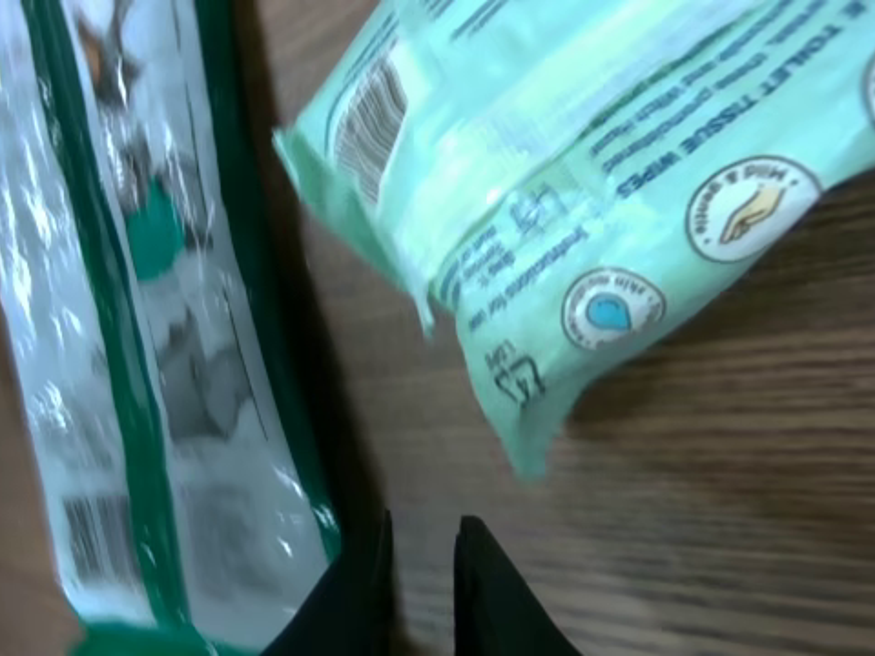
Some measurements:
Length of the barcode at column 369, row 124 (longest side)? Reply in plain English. Estimated 19 mm.
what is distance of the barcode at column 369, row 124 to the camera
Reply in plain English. It's roughly 98 mm from the lens.
